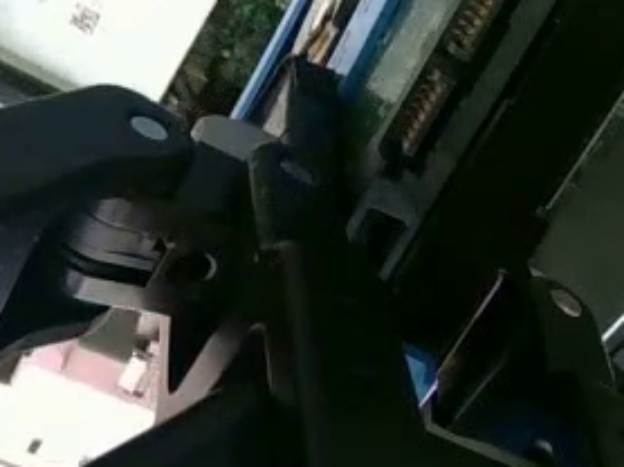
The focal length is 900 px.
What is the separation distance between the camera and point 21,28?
0.35 meters

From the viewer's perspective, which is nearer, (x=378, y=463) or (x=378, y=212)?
(x=378, y=463)

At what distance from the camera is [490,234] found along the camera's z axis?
0.12 meters

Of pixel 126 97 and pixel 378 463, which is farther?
pixel 126 97

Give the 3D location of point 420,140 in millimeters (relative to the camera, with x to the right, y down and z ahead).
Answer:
(15, -13, 120)

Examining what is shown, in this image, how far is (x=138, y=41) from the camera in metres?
0.35

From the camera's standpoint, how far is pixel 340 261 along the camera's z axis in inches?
3.89

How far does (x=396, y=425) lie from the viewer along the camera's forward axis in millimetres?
80

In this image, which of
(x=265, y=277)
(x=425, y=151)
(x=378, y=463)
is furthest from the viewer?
(x=425, y=151)

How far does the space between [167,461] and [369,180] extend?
58mm

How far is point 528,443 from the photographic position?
0.11 m

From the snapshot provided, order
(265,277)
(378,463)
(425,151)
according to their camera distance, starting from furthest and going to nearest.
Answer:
(425,151)
(265,277)
(378,463)

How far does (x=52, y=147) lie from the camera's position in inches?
3.87

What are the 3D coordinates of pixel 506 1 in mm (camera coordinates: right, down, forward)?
(24, -29, 111)

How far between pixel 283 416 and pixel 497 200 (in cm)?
5.2

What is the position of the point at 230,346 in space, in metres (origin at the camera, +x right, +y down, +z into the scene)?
(-0.009, 0.012, 0.098)

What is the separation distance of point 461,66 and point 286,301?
1.75 inches

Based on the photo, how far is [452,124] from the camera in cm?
11.7

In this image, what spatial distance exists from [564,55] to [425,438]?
0.06 meters

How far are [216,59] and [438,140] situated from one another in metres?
0.40

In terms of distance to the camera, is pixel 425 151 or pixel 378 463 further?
pixel 425 151

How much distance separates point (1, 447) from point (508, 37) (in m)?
0.67

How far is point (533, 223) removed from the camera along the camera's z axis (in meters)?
0.12
